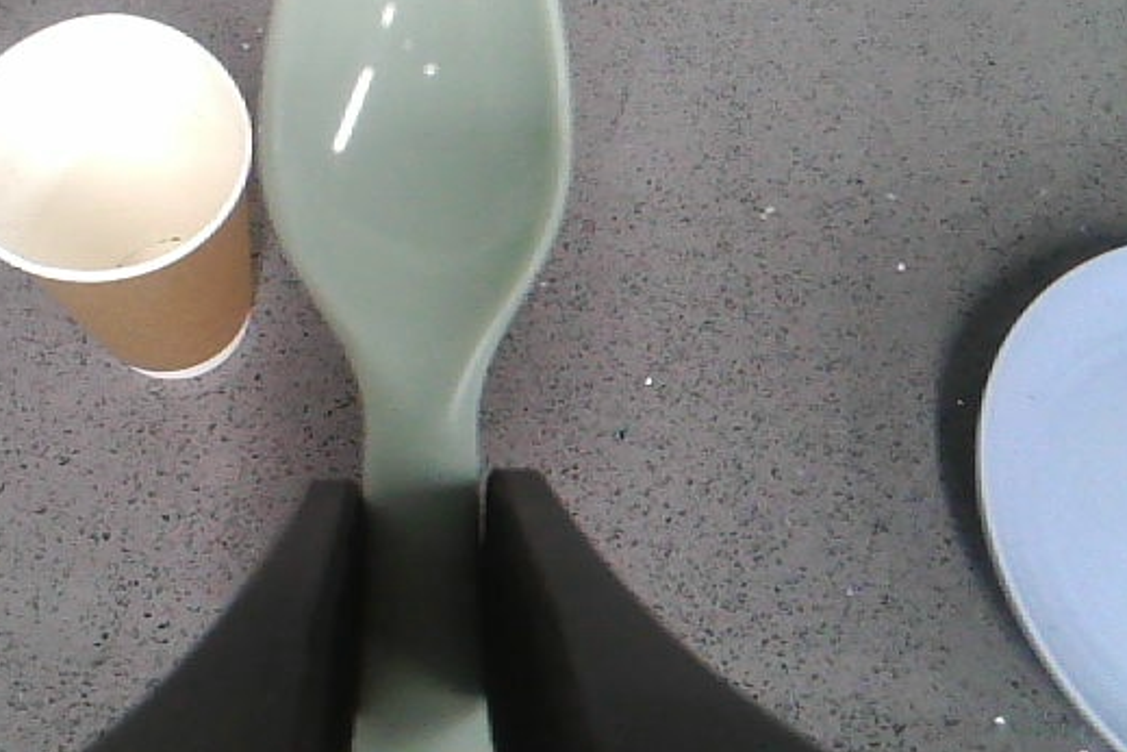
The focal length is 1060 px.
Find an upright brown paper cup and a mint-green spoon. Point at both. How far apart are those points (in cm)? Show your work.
Upright brown paper cup: at (118, 194), depth ≈ 38.5 cm
Mint-green spoon: at (415, 161), depth ≈ 12.9 cm
Difference across the image ≈ 10.9 cm
Depth difference = 38.5 - 12.9 = 25.6 cm
Distance = √(difference across the image² + depth difference²) = √(10.9² + 25.6²) = 27.8 cm
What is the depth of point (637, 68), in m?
0.490
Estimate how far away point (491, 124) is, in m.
0.131
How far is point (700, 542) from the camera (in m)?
0.400
